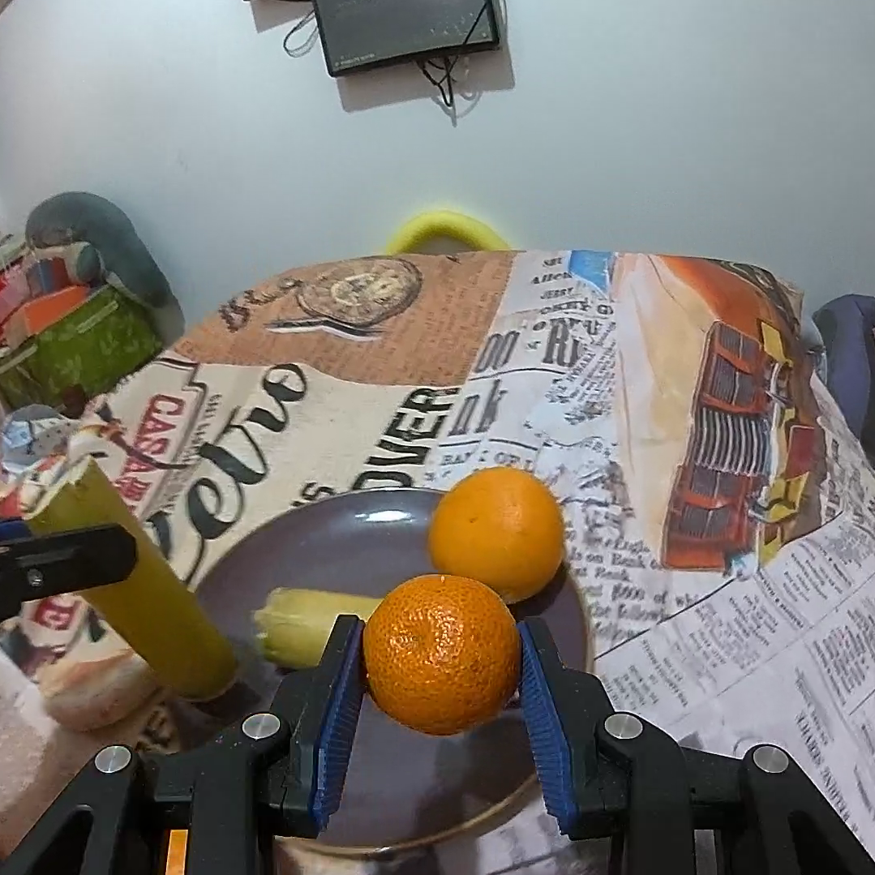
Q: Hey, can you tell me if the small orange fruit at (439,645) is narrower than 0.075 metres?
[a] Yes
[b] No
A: a
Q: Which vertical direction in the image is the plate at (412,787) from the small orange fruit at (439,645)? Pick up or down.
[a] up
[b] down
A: b
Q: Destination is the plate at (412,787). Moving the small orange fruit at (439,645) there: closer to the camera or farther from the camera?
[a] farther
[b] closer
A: a
